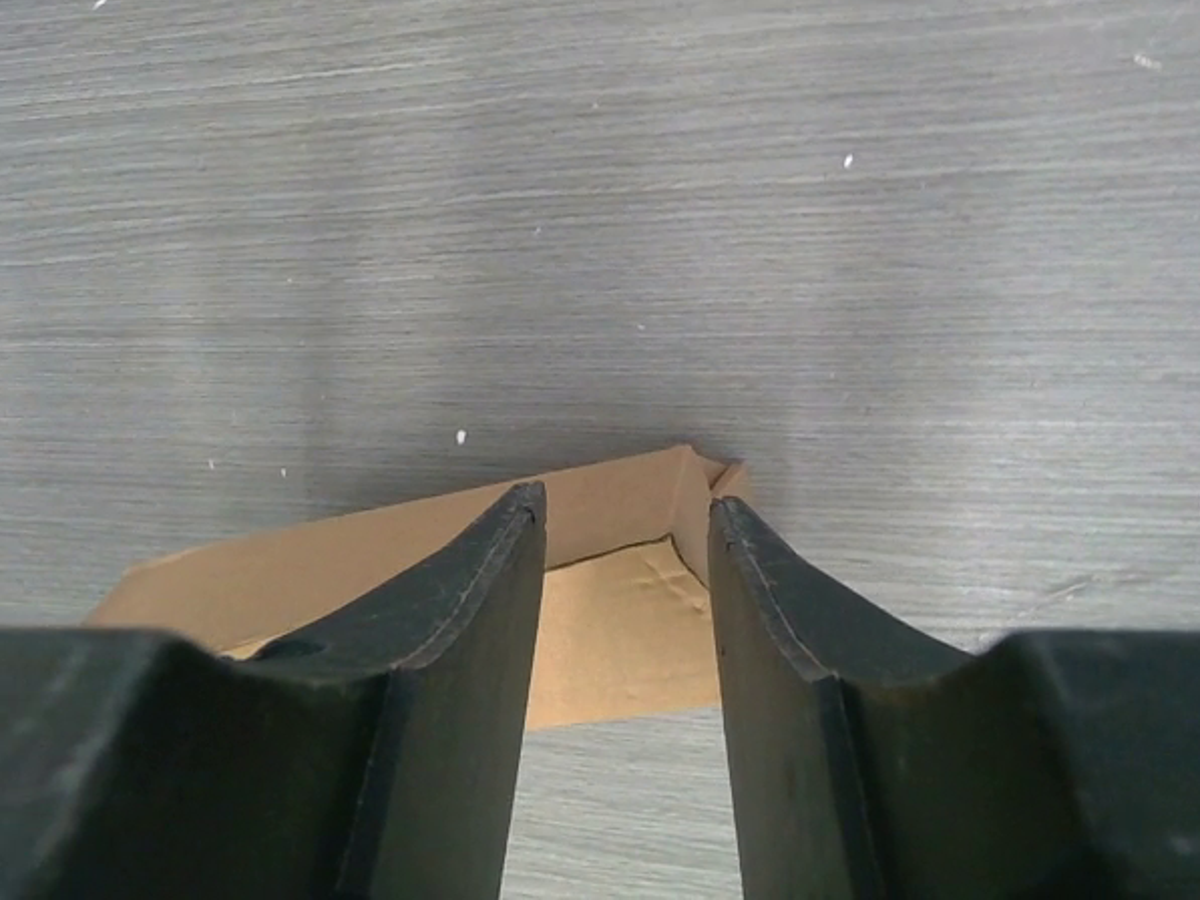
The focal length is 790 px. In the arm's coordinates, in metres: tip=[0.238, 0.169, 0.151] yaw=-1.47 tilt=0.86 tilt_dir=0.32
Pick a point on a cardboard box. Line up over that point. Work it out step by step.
Cardboard box: at (624, 633)
Going straight down, the gripper lands at: (724, 453)
Offset right in the picture ~ -0.009 m
Offset up in the picture ~ -0.035 m
Picture right, in the arm's axes = (cos(yaw), sin(yaw)) = (cos(-1.47), sin(-1.47)) = (0.101, -0.995)
Picture up, in the arm's axes = (-sin(yaw), cos(yaw)) = (0.995, 0.101)
Move = offset right * picture right + offset up * picture up = -0.009 * (0.101, -0.995) + (-0.035) * (0.995, 0.101) = (-0.036, 0.005) m
New position = tip + move = (0.238, 0.169) + (-0.036, 0.005) = (0.202, 0.174) m
Length of the move = sqrt((-0.036)**2 + 0.005**2) = 0.036 m
Lined up before moving (within 0.02 m)? 0.036 >= 0.02, so no
